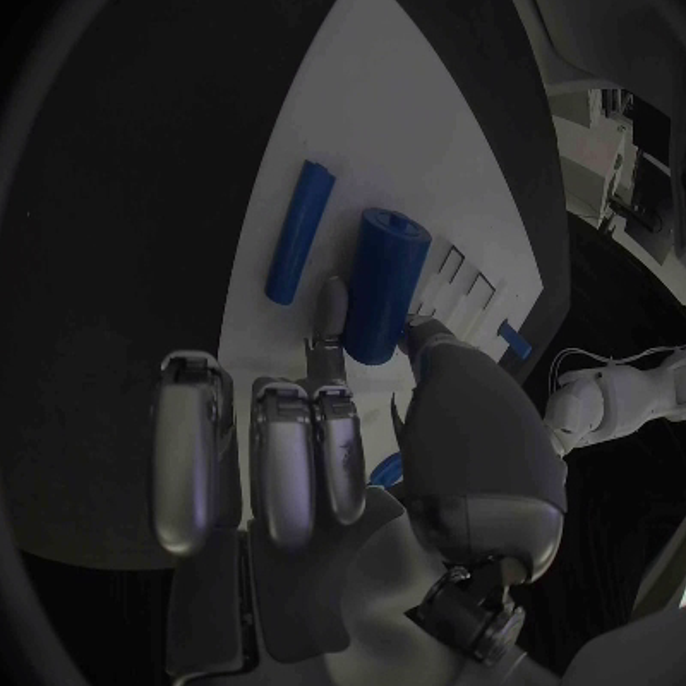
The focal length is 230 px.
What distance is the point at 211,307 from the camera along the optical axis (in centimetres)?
10.2

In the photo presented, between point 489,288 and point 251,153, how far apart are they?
18.1 cm

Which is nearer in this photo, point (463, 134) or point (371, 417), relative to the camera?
point (463, 134)

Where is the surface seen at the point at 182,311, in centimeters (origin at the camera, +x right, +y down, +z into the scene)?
(-7.7, -1.3, 9.6)

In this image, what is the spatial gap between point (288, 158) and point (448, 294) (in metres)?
0.126

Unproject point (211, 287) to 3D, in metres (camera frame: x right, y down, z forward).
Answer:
(-0.062, -0.021, 0.098)

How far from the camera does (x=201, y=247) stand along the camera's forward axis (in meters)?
0.088

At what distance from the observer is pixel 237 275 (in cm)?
9.9

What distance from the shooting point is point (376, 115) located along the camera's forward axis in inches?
3.42

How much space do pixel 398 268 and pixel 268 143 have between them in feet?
0.226

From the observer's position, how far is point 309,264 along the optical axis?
0.113 meters

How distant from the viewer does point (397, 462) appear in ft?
0.968

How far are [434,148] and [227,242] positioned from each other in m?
0.114

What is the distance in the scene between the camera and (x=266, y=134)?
0.076m

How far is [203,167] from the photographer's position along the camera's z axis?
0.073m

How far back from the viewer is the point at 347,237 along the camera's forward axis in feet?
0.372

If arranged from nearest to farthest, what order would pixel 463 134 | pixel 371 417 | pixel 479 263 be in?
pixel 463 134 < pixel 479 263 < pixel 371 417

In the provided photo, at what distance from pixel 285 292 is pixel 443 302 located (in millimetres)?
113

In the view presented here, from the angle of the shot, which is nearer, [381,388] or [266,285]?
[266,285]

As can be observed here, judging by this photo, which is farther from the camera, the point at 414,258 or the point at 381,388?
the point at 381,388

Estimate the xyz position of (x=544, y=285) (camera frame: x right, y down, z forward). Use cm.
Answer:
(31.7, -7.8, 27.4)

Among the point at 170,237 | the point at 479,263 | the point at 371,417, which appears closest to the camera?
the point at 170,237

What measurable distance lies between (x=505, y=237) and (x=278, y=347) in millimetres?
203
